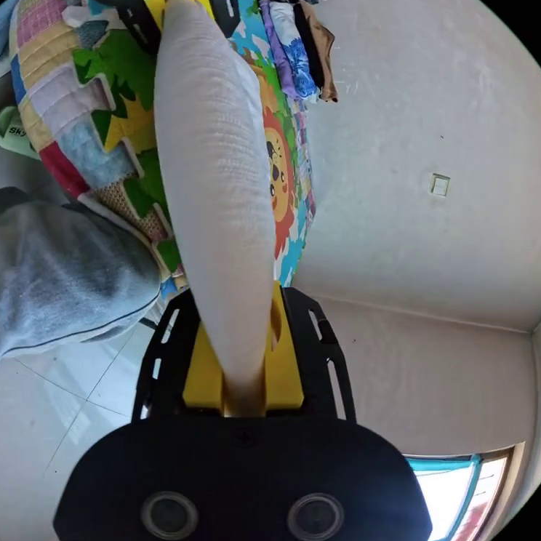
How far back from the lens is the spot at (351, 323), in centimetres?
178.2 centimetres.
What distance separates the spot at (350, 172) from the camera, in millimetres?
1123 millimetres.
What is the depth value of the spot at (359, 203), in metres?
1.248 metres.
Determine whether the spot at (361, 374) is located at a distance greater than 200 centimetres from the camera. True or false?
False.
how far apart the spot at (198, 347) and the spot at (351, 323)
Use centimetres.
193.3 centimetres.
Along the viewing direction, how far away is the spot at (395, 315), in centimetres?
174.3 centimetres.
